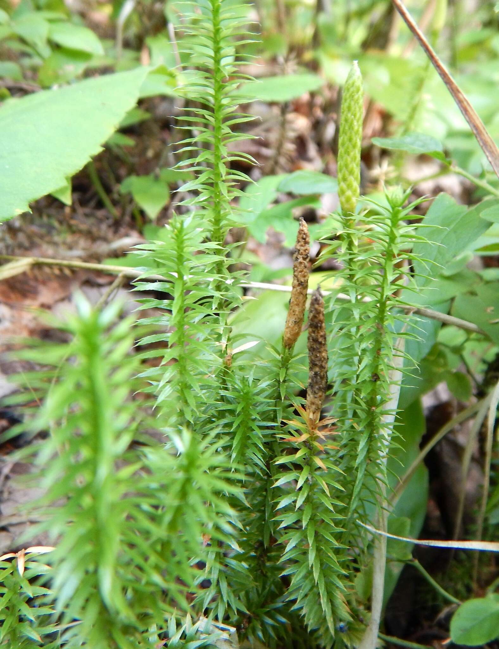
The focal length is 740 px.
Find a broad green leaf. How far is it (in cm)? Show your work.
Position in the image: (448, 234)
Opposite edges: (417, 280), (483, 200)
Size in the image = √((483 − 417)² + (280 − 200)²) = 104 px
Real size ≈ 2.2 cm
Distance = focal length × real size ÷ size in the image = 740 × 2.2 ÷ 104 = 15.7 cm
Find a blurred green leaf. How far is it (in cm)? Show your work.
Position in the image: (281, 87)
Opposite edges: (238, 93), (323, 82)
Size in the image = √((323 − 238)² + (93 − 82)²) = 86 px
Real size ≈ 2.9 cm
Distance = focal length × real size ÷ size in the image = 740 × 2.9 ÷ 86 = 25.0 cm
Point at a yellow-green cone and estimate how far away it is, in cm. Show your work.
Position in the image: (350, 141)
Opposite edges: (345, 214), (354, 61)
Size in the image = √((354 − 345)² + (214 − 61)²) = 153 px
Real size ≈ 2.9 cm
Distance = focal length × real size ÷ size in the image = 740 × 2.9 ÷ 153 = 14.0 cm
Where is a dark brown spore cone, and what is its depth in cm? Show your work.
Position in the image: (317, 358)
Opposite edges: (315, 423), (318, 288)
Size in the image = √((318 − 315)² + (423 − 288)²) = 135 px
Real size ≈ 2.2 cm
Distance = focal length × real size ÷ size in the image = 740 × 2.2 ÷ 135 = 12.1 cm
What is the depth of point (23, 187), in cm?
19.1
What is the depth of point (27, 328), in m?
0.223
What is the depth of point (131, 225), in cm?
27.4
